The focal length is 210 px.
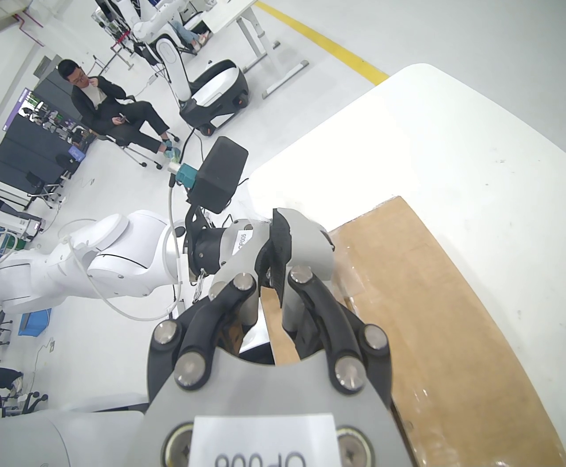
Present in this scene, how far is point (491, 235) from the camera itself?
32.8cm

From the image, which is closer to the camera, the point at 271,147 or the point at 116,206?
the point at 271,147

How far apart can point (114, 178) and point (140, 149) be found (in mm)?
708

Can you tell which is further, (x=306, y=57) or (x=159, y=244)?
(x=306, y=57)

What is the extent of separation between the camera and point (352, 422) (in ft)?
0.154

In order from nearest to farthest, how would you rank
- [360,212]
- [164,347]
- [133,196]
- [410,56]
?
1. [164,347]
2. [360,212]
3. [410,56]
4. [133,196]

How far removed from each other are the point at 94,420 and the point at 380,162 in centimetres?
77.9

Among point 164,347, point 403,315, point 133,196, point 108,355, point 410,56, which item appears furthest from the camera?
point 133,196

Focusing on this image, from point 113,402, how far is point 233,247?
1.699 feet

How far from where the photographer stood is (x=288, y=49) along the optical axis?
205.1 centimetres

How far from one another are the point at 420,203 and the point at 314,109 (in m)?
1.397

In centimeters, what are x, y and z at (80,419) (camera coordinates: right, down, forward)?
(-35.6, 35.8, 32.8)

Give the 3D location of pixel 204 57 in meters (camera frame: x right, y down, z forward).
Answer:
(-1.040, -2.374, 2.926)

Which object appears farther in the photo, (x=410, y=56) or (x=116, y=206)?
(x=116, y=206)

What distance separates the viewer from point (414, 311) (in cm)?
21.8

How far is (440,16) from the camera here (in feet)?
4.389

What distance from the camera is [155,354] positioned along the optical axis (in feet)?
0.205

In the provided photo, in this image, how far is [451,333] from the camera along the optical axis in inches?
7.64

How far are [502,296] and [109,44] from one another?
7.383 metres

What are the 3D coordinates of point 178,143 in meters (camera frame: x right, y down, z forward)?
(-1.070, -0.852, 2.254)

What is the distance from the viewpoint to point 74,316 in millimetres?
2058

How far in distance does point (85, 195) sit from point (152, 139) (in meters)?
2.124

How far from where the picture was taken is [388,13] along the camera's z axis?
1595 millimetres
